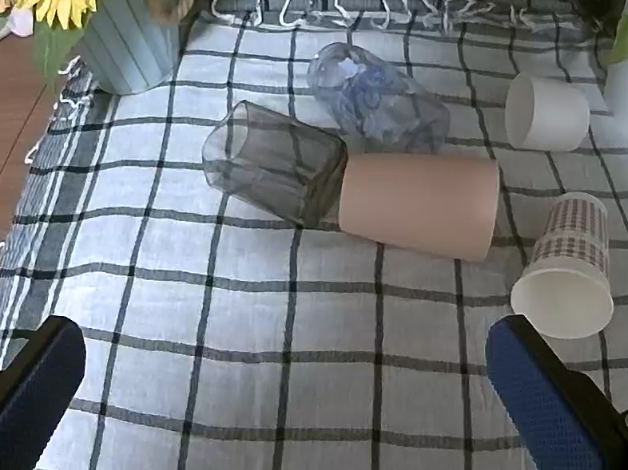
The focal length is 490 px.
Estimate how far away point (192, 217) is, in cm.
38.2
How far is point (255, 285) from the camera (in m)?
0.344
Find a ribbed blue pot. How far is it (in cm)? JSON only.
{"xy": [129, 50], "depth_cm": 43.1}
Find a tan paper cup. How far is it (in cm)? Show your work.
Position in the image: (421, 202)
Endpoints: (342, 187), (495, 213)
Apparent size = sqrt((495 - 342)^2 + (213 - 187)^2) = 155 px
Actual size: about 10.5 cm
Depth = focal length * actual size / apparent size = 490 * 10.5 / 155 = 33.2 cm
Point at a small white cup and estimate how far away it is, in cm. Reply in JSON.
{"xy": [563, 288], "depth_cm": 27.9}
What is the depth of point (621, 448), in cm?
5.7
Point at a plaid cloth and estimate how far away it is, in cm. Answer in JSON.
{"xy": [284, 464], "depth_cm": 26.6}
